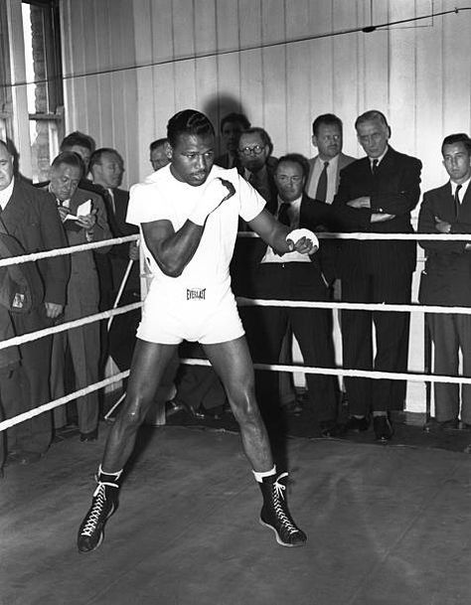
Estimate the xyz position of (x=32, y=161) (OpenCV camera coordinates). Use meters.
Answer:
(-1.22, -0.85, 6.20)

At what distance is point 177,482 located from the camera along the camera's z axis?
4.43 m

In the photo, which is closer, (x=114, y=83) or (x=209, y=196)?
(x=209, y=196)

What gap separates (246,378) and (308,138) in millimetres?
3005

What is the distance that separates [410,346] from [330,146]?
4.35 ft

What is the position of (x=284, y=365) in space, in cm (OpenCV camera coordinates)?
(26, 33, 548)

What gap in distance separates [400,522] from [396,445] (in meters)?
0.99

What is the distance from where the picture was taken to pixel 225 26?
21.2ft

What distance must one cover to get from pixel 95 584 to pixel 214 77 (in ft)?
12.9

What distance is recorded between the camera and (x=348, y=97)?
245 inches

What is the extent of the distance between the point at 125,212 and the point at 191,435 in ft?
5.11

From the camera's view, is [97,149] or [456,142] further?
[97,149]

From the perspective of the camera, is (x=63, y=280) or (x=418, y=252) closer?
(x=63, y=280)

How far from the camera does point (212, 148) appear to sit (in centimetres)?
348

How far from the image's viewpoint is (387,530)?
3.82m

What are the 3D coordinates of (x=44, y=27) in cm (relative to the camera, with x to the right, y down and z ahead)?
(-116, -167, 627)

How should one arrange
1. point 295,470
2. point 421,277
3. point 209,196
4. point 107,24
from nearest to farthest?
point 209,196, point 295,470, point 421,277, point 107,24

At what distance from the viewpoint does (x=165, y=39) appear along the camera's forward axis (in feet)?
21.7

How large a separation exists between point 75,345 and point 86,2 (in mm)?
2375

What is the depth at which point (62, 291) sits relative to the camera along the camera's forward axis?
16.0 feet

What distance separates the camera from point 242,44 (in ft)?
21.1

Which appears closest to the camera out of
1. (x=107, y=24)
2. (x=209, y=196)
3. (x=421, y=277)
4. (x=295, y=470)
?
(x=209, y=196)

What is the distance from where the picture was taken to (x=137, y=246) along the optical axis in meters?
5.42
